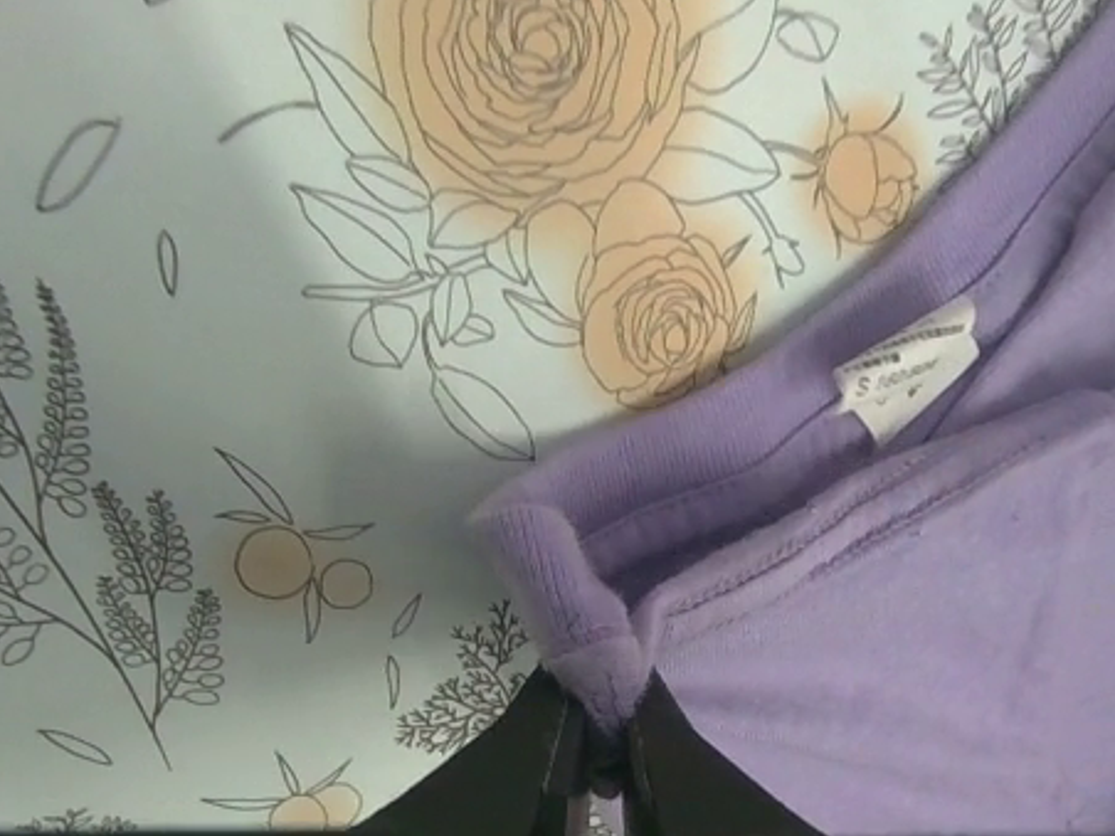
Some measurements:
Input: From the small white neck tag, is the t-shirt at (1096, 600) down or up in the frame?
Output: down
Input: In the picture, would the t-shirt at (1096, 600) be moved right or left to get to the small white neck tag?
Output: left
